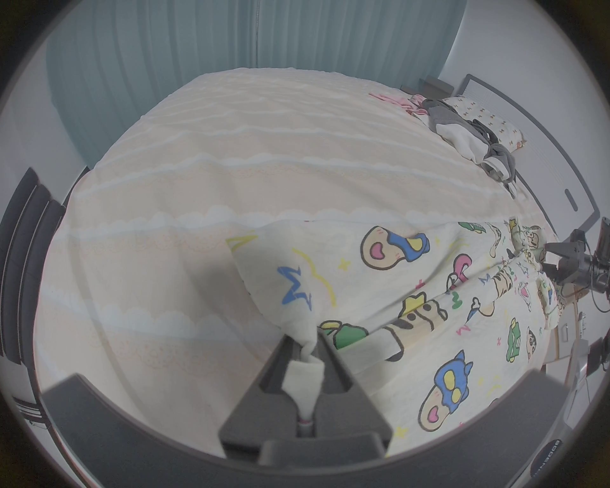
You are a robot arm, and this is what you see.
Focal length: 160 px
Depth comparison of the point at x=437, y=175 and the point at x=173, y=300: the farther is the point at x=437, y=175.
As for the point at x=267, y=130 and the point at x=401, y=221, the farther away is the point at x=267, y=130.
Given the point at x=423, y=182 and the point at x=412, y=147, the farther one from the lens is the point at x=412, y=147.
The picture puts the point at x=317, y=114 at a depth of 0.24 meters.
